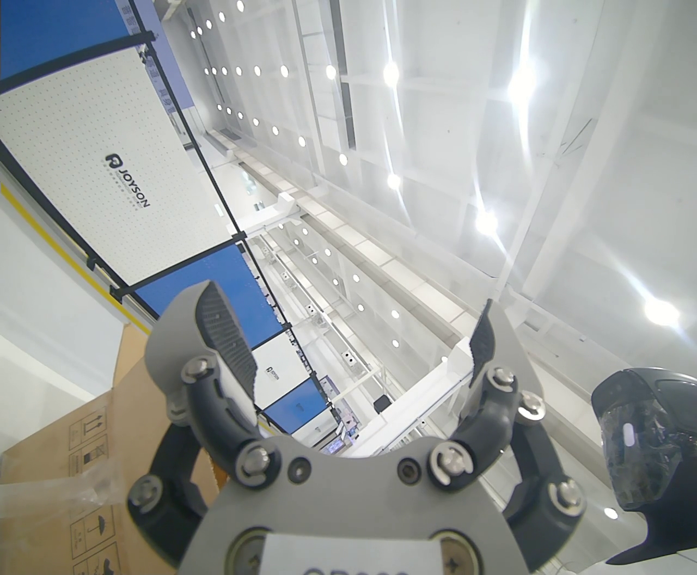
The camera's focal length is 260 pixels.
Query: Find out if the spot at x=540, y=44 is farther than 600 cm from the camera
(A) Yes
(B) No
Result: B
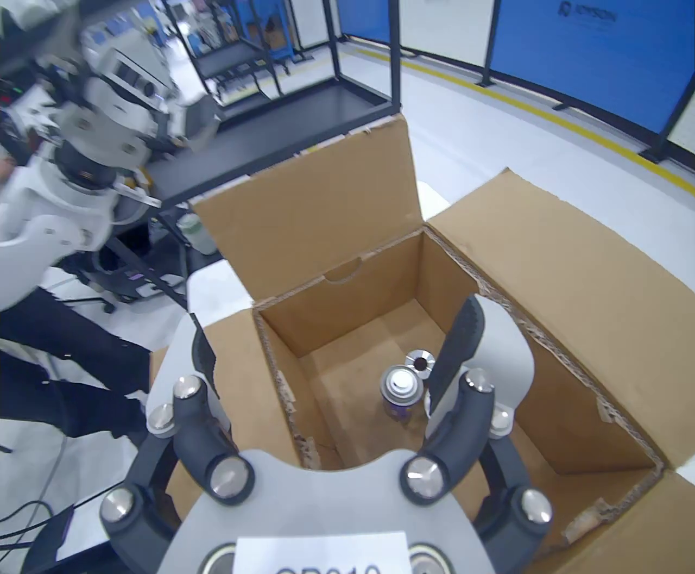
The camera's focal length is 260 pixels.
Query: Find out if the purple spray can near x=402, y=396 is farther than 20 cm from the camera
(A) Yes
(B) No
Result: A
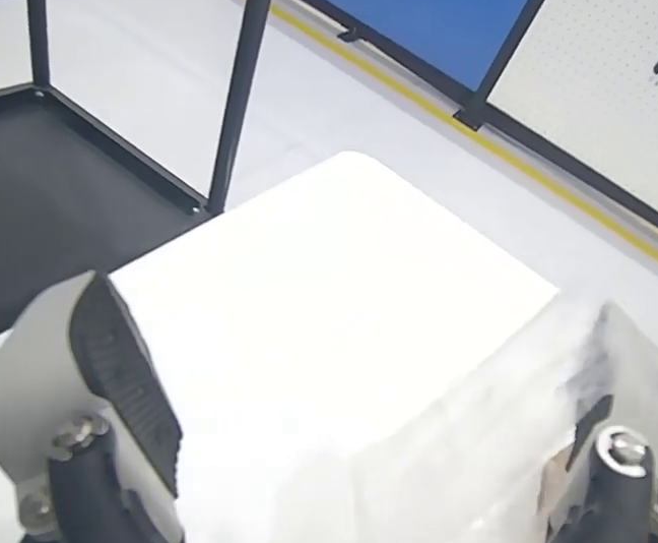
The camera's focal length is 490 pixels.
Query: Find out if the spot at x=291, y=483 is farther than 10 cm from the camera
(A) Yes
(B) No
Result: A
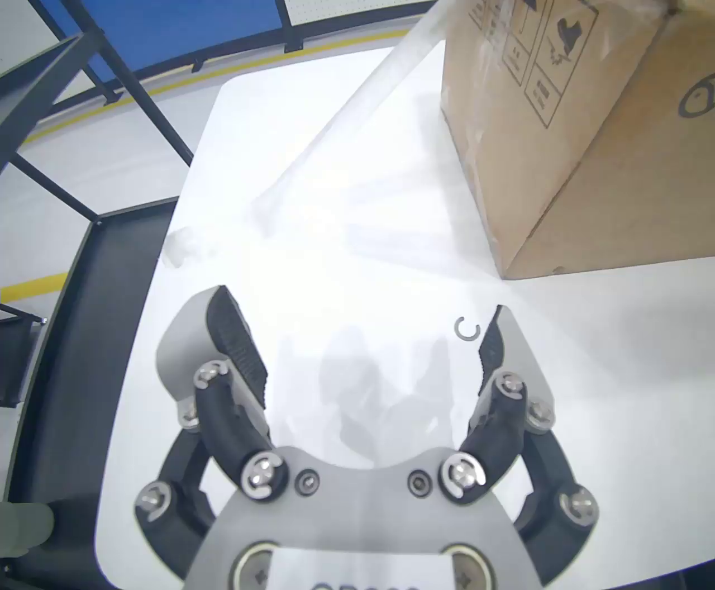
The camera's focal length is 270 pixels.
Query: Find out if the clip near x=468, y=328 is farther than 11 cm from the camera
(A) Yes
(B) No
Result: A
